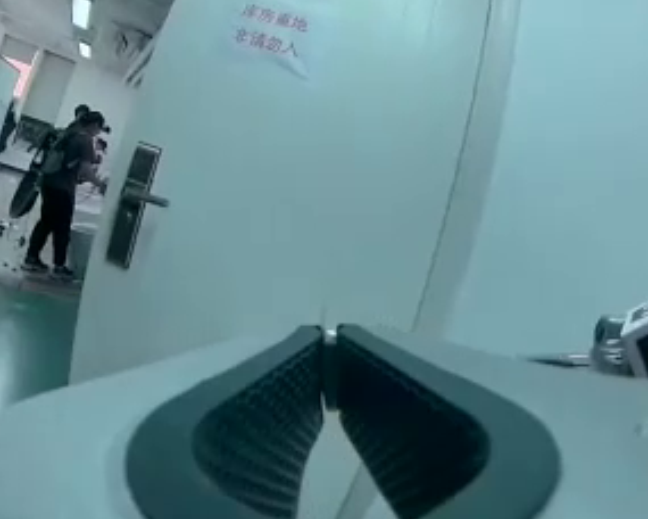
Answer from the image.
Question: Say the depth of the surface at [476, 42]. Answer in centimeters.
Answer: about 78.0cm

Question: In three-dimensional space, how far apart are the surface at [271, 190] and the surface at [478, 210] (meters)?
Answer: about 0.518m

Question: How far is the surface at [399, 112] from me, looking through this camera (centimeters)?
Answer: about 81.0cm

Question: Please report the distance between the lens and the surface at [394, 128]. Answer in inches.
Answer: about 32.2in

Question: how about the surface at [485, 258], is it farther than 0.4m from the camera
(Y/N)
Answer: Y

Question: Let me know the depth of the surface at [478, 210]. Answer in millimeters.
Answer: about 808mm

